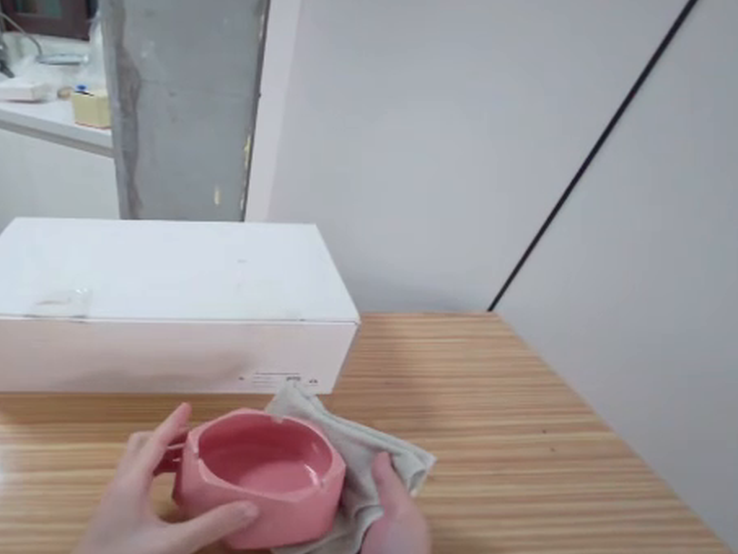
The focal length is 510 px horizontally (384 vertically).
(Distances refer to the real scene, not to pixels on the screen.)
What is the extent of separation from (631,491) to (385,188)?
0.48 meters

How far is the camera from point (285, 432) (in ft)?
1.18

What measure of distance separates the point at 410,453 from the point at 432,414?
0.17 m

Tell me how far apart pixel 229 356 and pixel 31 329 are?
170 millimetres

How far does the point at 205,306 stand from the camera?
16.17 inches

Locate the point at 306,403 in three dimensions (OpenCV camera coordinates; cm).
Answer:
(-4.7, 12.5, 36.9)

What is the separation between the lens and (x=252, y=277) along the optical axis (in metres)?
0.47

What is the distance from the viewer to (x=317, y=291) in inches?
18.34

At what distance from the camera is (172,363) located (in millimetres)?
417

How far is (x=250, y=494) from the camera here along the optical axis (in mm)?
274

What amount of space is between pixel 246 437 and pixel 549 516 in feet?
0.80

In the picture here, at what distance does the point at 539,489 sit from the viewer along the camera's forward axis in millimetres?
448

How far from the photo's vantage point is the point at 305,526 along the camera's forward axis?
0.29 metres

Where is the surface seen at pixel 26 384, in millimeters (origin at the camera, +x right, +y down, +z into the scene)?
(-310, 132, 395)

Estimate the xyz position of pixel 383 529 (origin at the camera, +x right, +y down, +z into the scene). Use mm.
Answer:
(8, 202, 308)

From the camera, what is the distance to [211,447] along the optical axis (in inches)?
13.63
